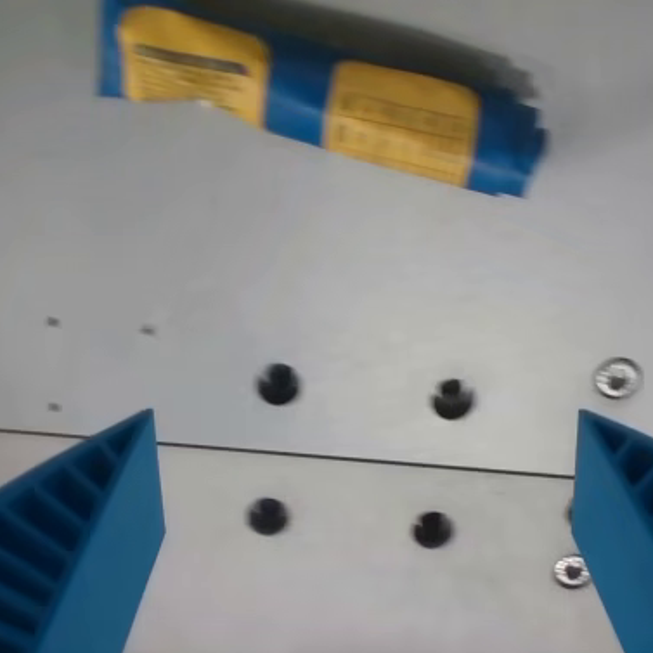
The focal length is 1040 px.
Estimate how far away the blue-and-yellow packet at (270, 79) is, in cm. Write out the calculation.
Actual size ~ 14.9 cm
Edges: (103, 36), (543, 149)
Size in the image = sqrt((543 - 103)**2 + (149 - 36)**2) = 454 px
Distance = focal length * actual size / size in the image = 1040 * 14.9 / 454 = 34.1 cm
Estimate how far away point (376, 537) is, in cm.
45.3
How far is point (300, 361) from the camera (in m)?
0.418
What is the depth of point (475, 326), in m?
0.412
